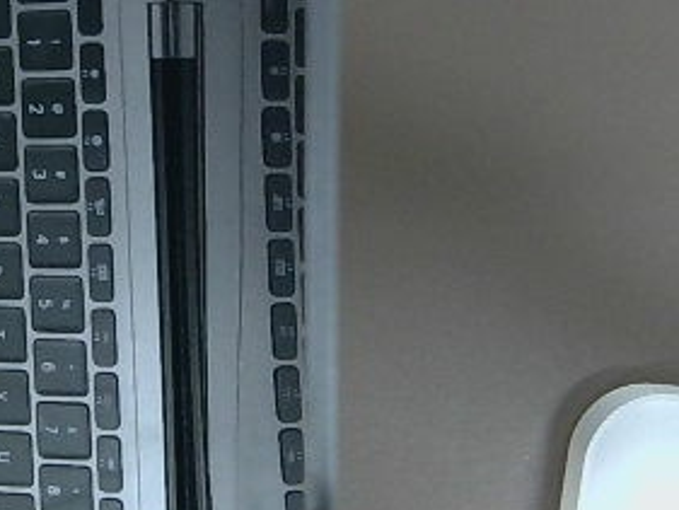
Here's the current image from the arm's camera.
Prompt: the depth at the surface at (143, 32) in cm?
Response: 34.1

Prompt: Work out which of the surface at (279, 368) and the surface at (643, 235) is closer to the camera.
Response: surface at (279, 368)

Prompt: Which sits closer to the camera, the surface at (105, 445) or the surface at (378, 462), in this frame?
Response: surface at (105, 445)

Prompt: what depth is the surface at (382, 148) at
(in cm)
Response: 40.1

